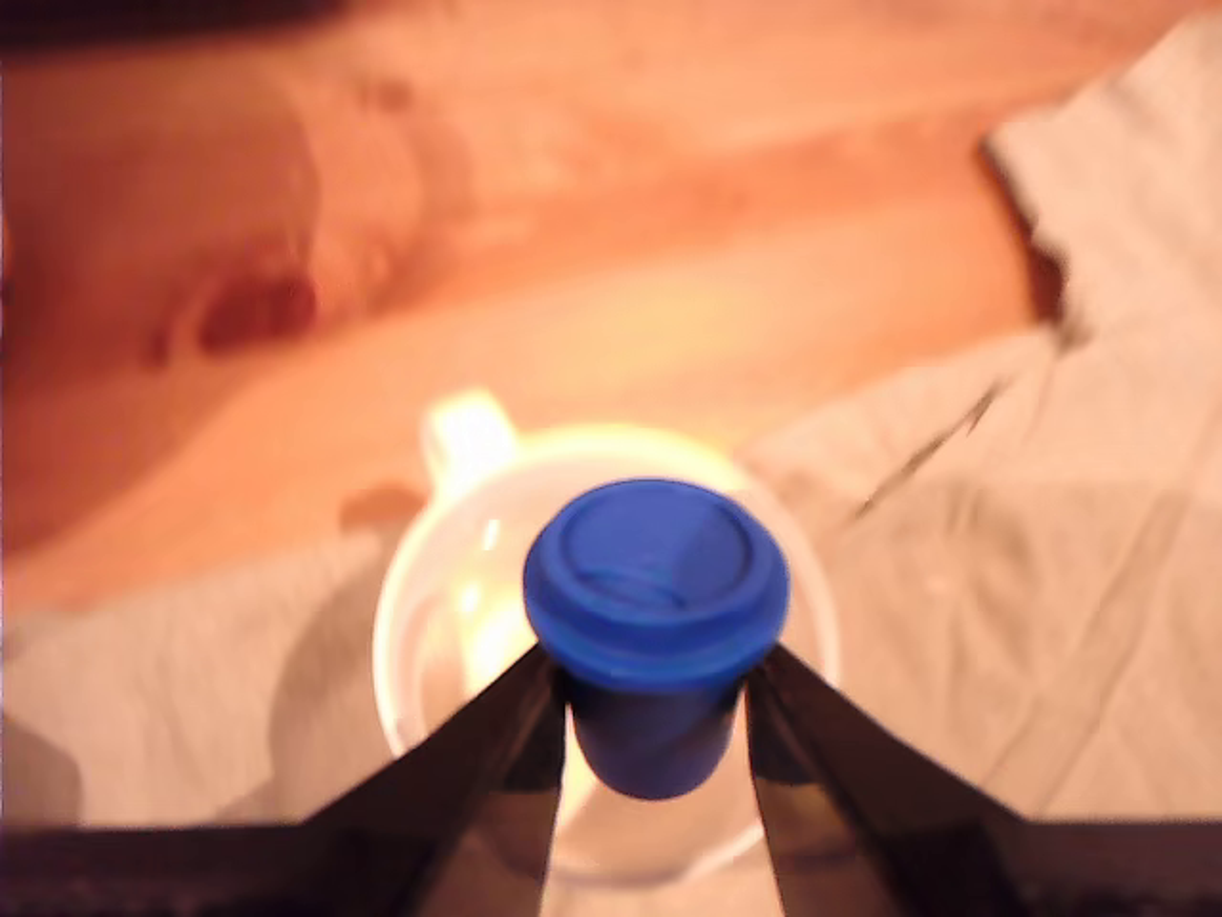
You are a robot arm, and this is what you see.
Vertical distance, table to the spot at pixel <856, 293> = 0.0 in
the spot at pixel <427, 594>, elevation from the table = 2.9 in
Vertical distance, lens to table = 9.0 in
